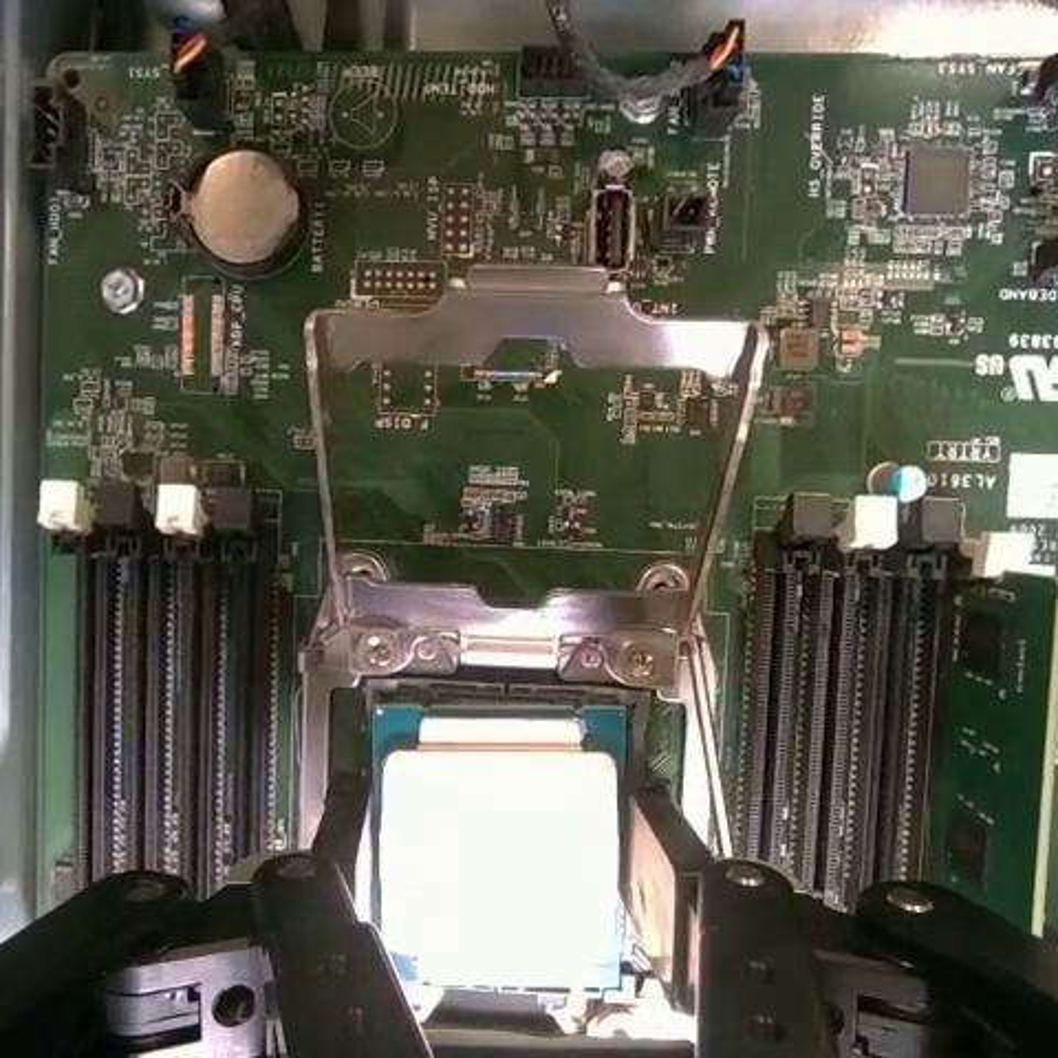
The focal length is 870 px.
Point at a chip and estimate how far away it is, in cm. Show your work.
Pixel: (935, 170)
Opposite edges: (937, 148), (937, 214)
Apparent size = 214 − 148 = 66 px
Real size ≈ 1.2 cm
Depth = focal length × real size / apparent size = 870 × 1.2 / 66 = 15.8 cm
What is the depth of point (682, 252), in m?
0.154
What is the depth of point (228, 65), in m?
0.159
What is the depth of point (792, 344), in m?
0.154
